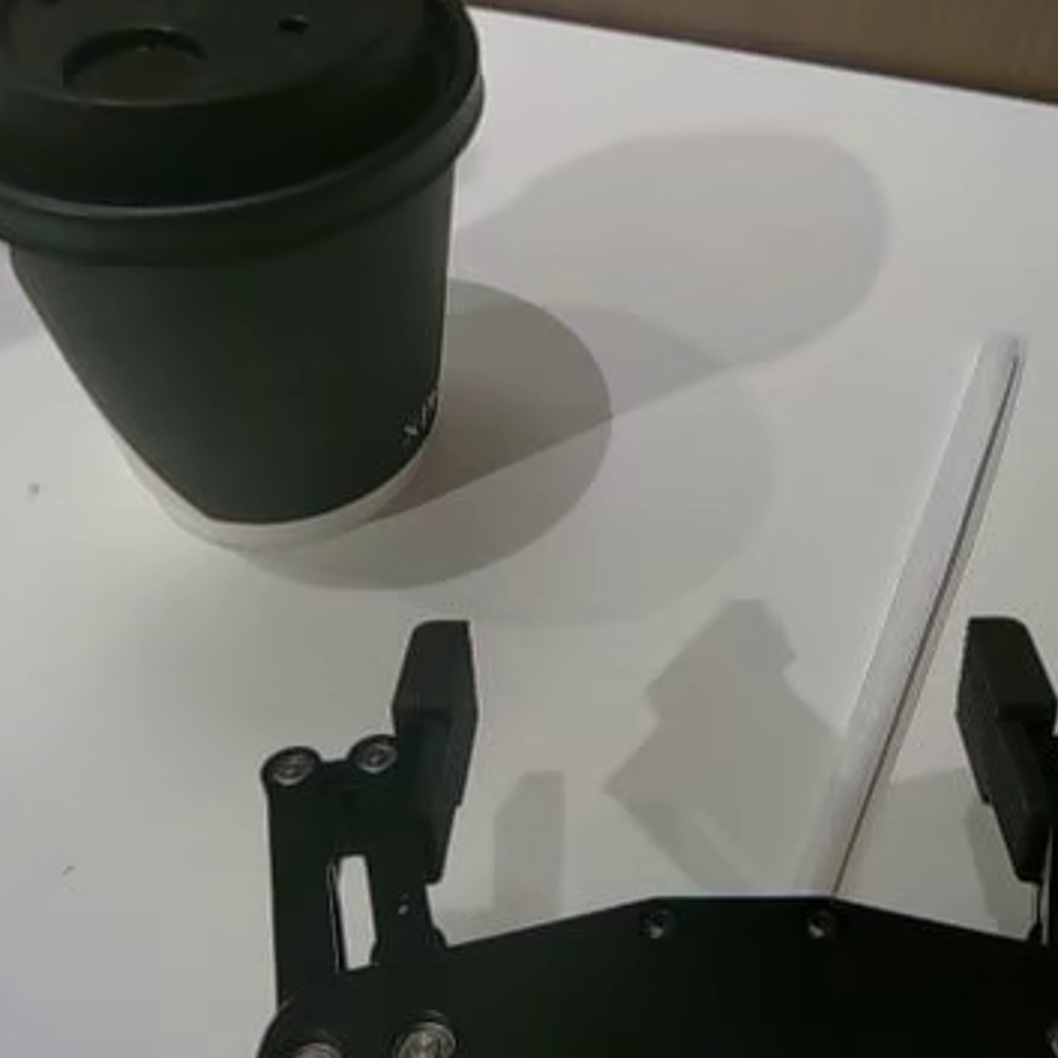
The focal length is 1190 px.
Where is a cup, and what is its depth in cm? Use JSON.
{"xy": [217, 199], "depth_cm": 16.6}
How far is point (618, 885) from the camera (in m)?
0.196
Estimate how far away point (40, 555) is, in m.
0.233
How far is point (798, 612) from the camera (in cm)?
23.7
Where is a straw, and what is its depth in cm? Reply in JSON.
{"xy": [939, 549], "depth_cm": 25.1}
